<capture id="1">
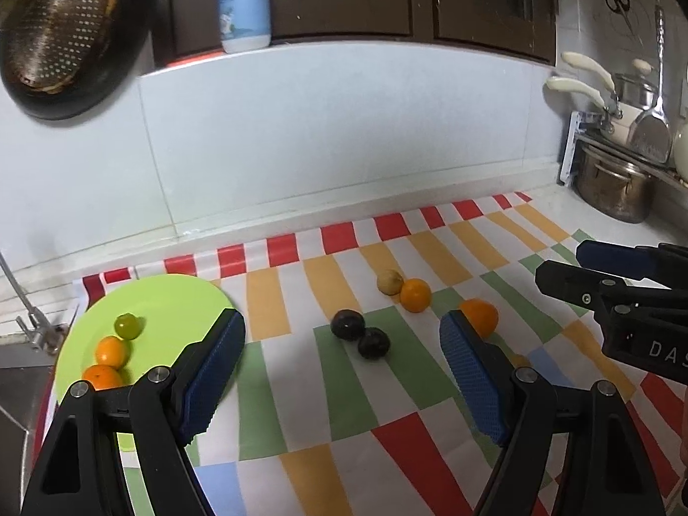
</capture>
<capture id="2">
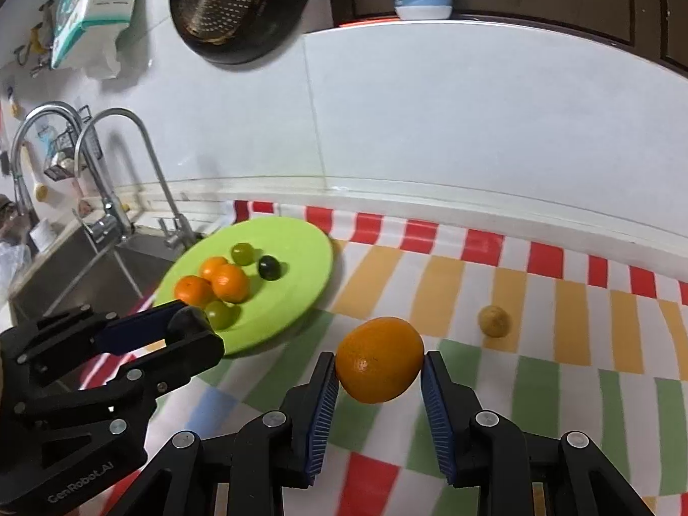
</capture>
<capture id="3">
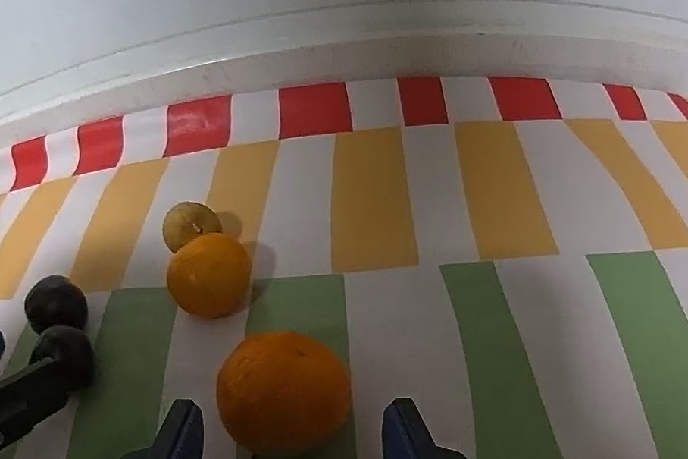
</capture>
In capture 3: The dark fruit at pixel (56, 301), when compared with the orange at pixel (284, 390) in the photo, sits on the left.
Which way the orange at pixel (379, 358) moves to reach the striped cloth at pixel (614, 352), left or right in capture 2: right.
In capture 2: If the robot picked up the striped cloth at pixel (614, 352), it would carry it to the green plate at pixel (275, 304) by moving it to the left in the frame.
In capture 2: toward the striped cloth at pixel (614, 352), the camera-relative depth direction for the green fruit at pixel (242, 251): closer
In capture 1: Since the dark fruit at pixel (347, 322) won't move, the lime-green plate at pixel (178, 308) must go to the right in the image to meet it.
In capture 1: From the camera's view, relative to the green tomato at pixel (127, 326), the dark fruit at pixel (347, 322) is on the right.
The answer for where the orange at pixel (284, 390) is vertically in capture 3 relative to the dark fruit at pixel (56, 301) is down.
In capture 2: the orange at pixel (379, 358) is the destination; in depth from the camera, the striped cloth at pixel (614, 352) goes closer
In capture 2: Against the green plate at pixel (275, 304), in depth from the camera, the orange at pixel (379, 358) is closer.
